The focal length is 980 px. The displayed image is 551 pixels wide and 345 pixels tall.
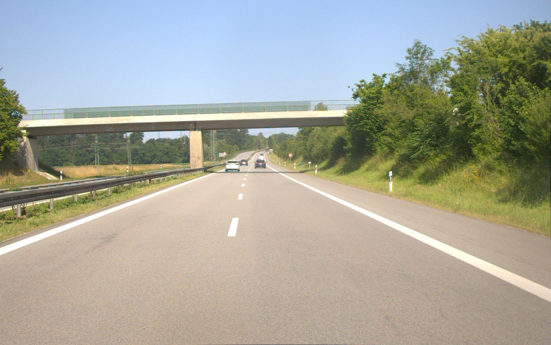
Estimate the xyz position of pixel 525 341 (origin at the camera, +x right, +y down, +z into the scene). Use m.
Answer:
(2.10, 1.43, 8.21)

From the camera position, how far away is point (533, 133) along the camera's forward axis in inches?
1547

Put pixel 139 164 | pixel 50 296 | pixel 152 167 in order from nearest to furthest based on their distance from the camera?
1. pixel 50 296
2. pixel 139 164
3. pixel 152 167

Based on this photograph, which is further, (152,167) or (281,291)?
(152,167)

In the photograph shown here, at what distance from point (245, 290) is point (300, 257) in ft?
12.5

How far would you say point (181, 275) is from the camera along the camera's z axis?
41.6ft

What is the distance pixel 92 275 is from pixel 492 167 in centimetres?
3462

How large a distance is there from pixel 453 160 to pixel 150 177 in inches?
652

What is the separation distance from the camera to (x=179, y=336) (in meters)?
8.46

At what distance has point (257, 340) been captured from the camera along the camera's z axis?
26.7 feet

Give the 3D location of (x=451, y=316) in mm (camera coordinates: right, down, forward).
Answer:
(1708, 1405, 9455)

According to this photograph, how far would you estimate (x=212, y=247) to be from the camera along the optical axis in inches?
657

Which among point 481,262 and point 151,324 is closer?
point 151,324

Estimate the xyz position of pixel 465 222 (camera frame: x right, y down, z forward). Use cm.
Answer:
(453, 126, 2324)

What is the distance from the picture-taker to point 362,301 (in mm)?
10346

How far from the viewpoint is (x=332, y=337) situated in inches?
334

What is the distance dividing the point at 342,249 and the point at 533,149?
2428cm

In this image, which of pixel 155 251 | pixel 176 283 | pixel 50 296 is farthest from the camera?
pixel 155 251

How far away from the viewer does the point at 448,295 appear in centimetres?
1093

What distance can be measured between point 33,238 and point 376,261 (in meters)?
6.99

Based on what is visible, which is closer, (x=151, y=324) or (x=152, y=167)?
(x=151, y=324)

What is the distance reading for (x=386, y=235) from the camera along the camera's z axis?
19185 millimetres

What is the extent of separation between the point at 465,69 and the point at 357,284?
3800cm
